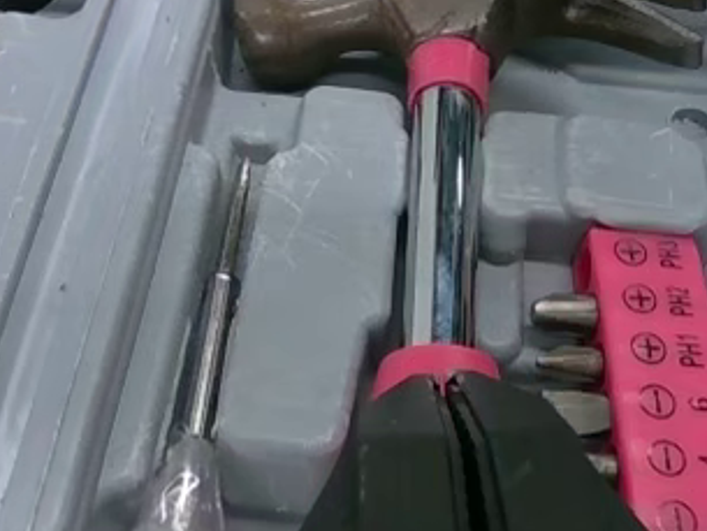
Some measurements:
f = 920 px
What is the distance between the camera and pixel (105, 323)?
0.113 metres
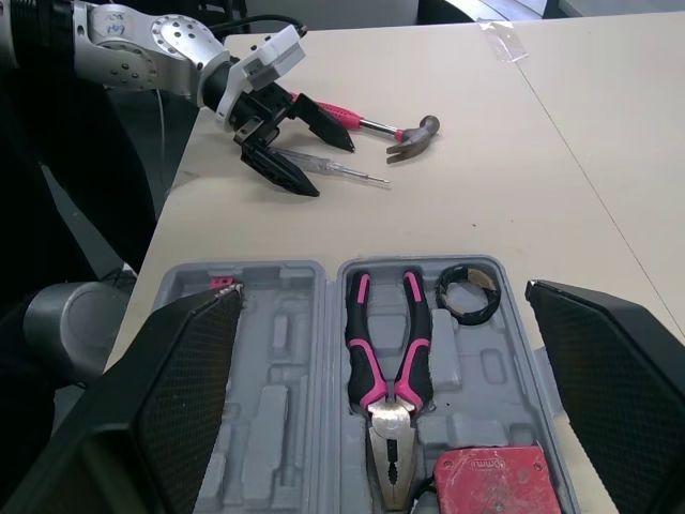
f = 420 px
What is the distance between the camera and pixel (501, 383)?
0.253 metres
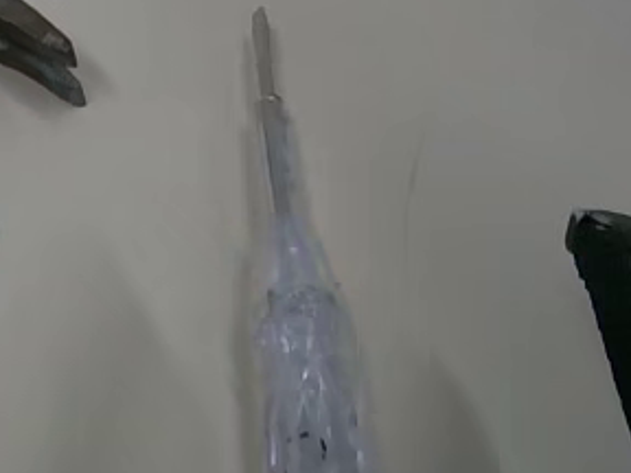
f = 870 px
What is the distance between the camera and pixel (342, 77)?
0.156 metres
